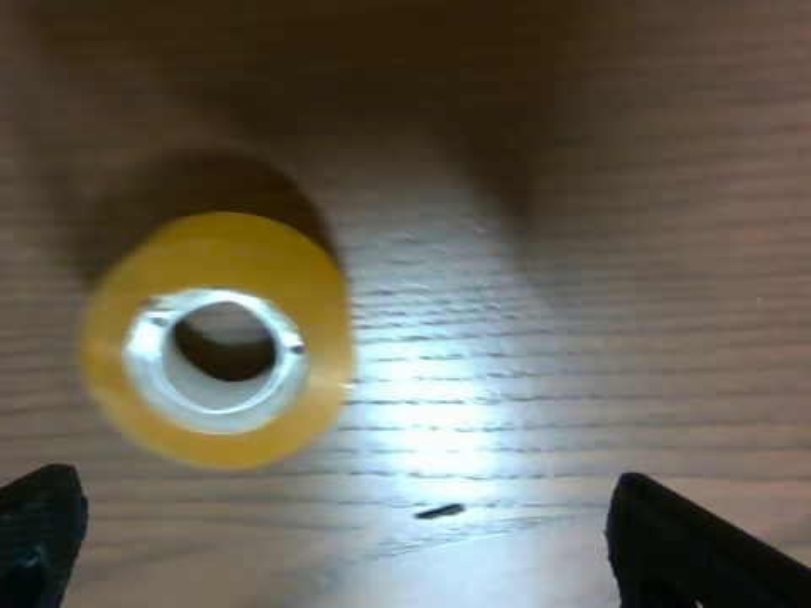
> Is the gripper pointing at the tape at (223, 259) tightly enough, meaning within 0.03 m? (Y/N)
N
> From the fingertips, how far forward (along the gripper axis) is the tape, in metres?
0.026
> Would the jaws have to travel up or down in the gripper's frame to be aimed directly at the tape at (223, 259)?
up
